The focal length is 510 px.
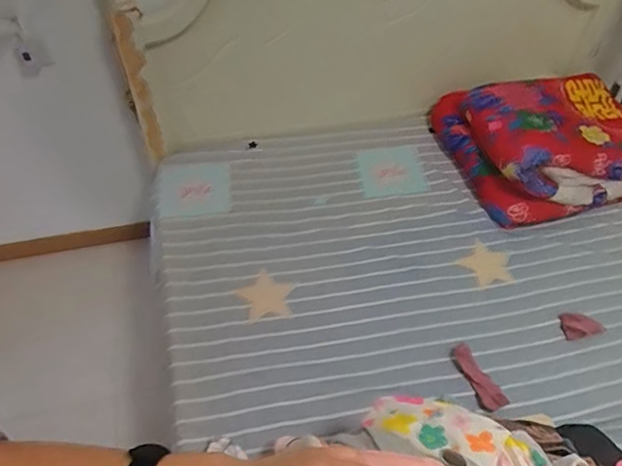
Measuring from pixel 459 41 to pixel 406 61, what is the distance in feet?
0.600

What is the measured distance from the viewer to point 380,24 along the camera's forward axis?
1.569m

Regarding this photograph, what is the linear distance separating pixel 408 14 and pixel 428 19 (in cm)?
7.4

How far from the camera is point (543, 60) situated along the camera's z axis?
1803mm

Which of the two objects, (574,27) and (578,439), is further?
(574,27)

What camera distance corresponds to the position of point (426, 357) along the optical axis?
120.6 centimetres

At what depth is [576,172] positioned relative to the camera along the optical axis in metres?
1.424

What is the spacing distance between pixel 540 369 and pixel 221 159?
3.645 feet

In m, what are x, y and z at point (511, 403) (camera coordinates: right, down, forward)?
(0.445, 0.377, 1.117)

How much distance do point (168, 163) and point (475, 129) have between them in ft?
3.248

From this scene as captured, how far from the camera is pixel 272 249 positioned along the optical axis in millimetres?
1414

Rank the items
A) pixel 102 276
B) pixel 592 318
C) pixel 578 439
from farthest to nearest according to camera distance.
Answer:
pixel 102 276
pixel 592 318
pixel 578 439

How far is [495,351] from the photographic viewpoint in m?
1.220

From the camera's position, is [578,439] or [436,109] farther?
[436,109]

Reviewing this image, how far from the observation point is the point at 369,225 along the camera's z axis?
1500mm

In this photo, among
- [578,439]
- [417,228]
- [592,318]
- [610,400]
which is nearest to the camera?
[578,439]

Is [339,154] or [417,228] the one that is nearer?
[417,228]

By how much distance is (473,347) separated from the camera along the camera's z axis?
122.3 centimetres

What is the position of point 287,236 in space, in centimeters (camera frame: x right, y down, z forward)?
(-6.5, 1.1, 144.6)

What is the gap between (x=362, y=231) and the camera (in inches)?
58.47

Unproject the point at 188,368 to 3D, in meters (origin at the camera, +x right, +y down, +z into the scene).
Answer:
(-0.278, 0.308, 1.162)

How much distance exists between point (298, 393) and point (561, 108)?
1185 mm

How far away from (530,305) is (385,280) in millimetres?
380
